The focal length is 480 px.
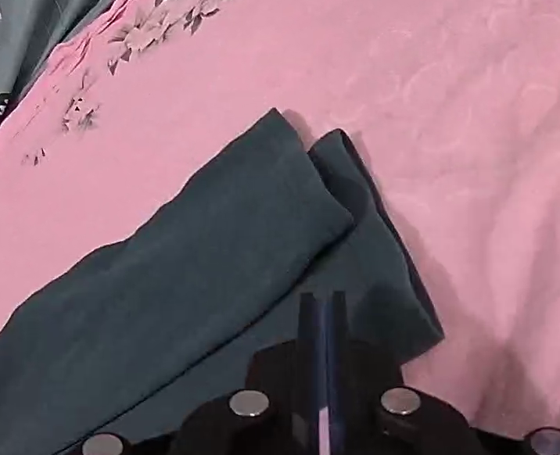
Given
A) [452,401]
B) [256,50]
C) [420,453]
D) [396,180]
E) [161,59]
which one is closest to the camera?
[420,453]

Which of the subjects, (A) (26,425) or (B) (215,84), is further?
(B) (215,84)

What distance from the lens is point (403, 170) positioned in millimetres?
175

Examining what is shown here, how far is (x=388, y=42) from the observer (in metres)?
0.23

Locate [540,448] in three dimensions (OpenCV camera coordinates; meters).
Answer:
(0.040, 0.037, 0.063)

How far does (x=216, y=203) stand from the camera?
22.1 cm

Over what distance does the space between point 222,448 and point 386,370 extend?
0.125 feet

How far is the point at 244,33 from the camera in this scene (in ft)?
1.12

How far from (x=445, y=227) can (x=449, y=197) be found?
1.3 cm

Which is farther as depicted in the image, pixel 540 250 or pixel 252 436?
pixel 540 250

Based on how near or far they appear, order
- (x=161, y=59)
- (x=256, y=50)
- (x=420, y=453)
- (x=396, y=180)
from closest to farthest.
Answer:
(x=420, y=453)
(x=396, y=180)
(x=256, y=50)
(x=161, y=59)

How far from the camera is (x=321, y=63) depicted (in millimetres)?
257

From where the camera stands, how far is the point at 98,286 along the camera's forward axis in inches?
9.74

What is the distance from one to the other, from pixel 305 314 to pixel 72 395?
0.578 ft

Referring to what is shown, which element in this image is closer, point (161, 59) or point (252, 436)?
point (252, 436)

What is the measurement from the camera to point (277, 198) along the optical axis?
19.6 cm

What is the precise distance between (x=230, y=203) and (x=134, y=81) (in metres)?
0.28

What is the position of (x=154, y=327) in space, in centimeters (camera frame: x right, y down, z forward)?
(-5.7, 4.5, 20.9)

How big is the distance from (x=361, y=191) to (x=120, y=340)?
13.5 cm

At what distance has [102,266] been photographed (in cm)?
26.6

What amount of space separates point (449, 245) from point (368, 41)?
0.15 meters

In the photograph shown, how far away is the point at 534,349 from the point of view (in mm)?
99

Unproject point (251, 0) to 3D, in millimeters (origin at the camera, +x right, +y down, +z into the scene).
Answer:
(-27, -191, 375)
